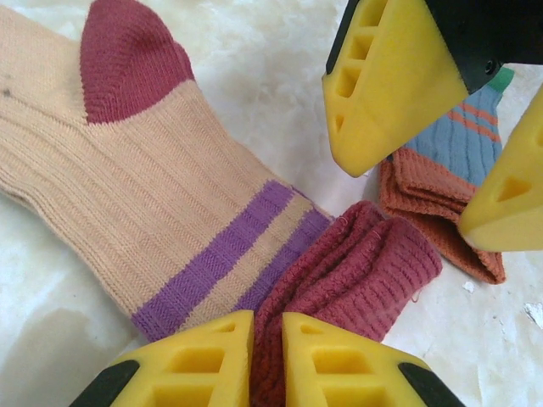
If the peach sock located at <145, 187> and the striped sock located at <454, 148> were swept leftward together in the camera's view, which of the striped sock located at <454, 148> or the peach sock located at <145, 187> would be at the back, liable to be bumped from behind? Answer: The striped sock
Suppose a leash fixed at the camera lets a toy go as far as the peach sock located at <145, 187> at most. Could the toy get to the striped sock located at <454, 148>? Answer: No
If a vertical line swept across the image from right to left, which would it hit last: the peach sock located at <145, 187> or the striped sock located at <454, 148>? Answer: The peach sock
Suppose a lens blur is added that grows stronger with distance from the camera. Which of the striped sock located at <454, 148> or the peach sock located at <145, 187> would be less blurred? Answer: The peach sock
